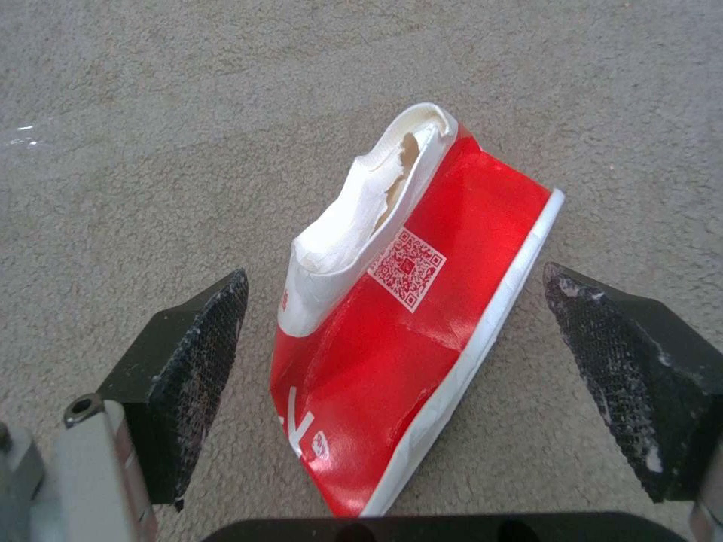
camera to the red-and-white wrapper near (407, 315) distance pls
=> about 169 millimetres
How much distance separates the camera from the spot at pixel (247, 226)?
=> about 223 millimetres
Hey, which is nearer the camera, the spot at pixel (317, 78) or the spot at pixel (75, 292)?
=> the spot at pixel (75, 292)
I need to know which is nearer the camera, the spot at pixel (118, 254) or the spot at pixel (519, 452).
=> the spot at pixel (519, 452)
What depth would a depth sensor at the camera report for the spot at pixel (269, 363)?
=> about 192 millimetres
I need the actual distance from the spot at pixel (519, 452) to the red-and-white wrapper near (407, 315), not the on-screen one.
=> about 72 millimetres
